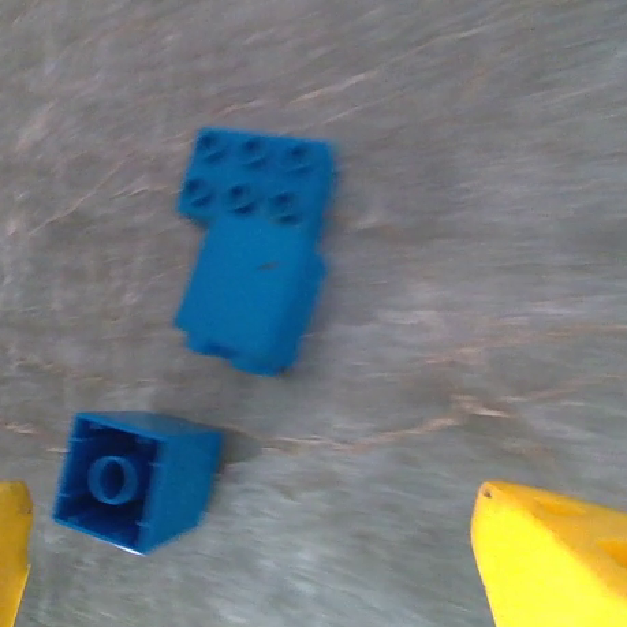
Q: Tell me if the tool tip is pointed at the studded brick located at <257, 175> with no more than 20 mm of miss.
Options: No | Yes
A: No
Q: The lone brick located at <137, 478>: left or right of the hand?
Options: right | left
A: left
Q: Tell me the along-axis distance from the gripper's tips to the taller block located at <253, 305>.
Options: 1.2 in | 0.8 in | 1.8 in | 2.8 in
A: 2.8 in
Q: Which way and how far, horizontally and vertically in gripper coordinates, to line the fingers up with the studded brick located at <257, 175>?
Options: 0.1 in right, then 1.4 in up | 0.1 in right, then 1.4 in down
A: 0.1 in right, then 1.4 in up
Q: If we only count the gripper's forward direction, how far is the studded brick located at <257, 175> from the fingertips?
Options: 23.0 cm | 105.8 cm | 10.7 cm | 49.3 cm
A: 10.7 cm
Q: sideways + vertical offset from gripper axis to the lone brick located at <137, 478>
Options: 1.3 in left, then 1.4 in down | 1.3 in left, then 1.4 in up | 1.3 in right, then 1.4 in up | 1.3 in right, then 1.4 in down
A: 1.3 in left, then 1.4 in down
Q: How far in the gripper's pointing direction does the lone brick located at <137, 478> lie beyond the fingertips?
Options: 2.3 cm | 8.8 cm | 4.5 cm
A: 4.5 cm
